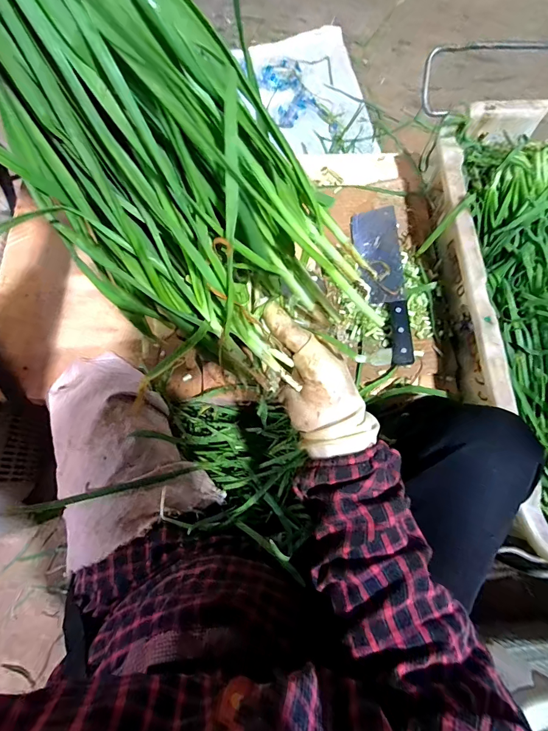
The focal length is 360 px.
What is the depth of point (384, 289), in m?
0.558
